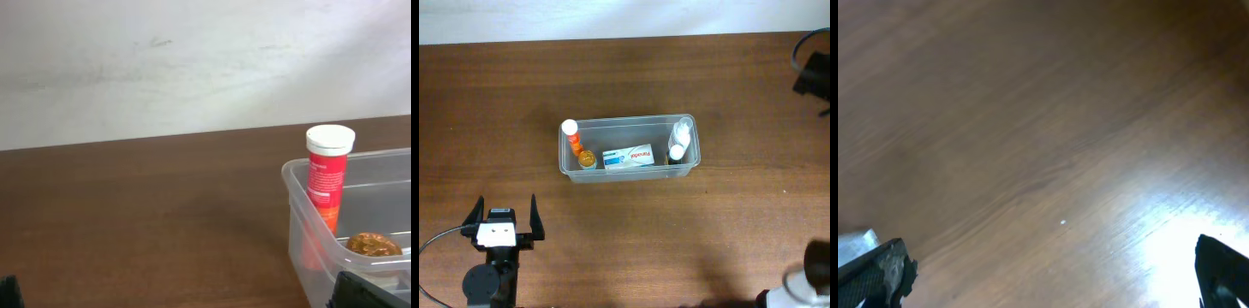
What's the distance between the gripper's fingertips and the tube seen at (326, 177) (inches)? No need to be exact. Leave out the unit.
8

